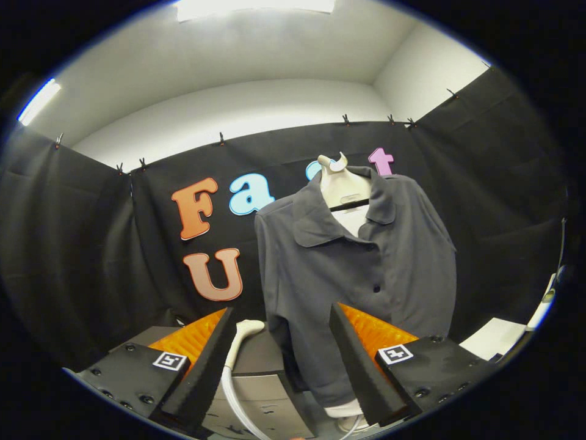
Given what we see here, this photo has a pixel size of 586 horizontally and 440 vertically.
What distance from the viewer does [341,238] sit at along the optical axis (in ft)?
1.196

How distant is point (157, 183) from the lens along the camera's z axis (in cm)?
97.4

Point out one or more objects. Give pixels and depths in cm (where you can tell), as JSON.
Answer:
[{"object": "collar", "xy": [321, 229], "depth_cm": 37.2}, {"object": "cream-coloured mannequin-style hanger form", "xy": [340, 183]}, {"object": "white hose", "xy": [232, 397]}, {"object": "garment steamer", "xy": [245, 333]}]

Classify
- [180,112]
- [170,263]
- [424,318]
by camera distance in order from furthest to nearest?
1. [180,112]
2. [170,263]
3. [424,318]

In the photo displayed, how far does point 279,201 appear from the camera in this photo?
421 mm

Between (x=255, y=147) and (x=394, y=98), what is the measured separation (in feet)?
6.742

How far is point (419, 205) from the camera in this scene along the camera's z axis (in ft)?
1.293

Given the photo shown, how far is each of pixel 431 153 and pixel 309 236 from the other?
1361mm

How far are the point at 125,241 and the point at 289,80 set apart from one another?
7.838 feet

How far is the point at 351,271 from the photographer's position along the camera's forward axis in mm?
356

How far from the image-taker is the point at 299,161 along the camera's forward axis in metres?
1.089

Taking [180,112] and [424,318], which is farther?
[180,112]

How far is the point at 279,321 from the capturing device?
340 mm

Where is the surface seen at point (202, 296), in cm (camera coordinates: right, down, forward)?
(-52.7, 51.8, 98.4)

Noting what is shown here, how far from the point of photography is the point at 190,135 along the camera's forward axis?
4.713 feet

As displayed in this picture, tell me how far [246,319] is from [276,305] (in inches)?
31.35

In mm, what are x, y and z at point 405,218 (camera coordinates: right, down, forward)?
(251, -5, 388)

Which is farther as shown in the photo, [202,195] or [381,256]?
[202,195]
